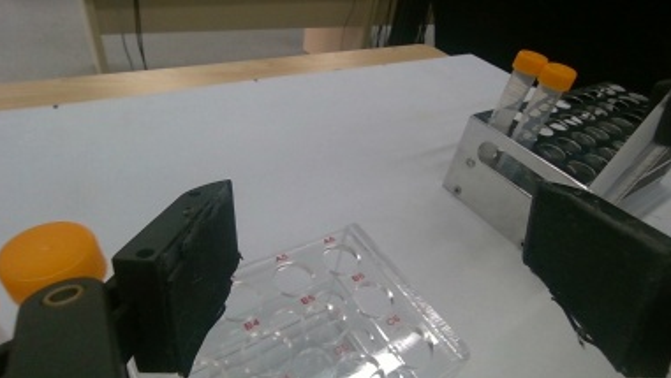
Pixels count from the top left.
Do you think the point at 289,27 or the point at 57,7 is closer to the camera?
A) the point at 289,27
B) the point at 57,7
A)
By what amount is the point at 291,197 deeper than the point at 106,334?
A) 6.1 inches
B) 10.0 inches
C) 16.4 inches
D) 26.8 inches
B)
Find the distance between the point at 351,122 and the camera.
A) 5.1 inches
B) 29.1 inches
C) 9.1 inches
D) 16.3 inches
D)
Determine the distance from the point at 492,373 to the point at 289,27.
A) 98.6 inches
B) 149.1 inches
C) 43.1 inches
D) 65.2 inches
D)
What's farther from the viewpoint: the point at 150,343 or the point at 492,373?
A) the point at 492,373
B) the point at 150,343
A)
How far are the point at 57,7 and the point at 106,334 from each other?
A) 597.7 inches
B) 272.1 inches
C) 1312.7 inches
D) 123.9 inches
D)
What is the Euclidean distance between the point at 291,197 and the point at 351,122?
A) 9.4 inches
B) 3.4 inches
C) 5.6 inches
C)
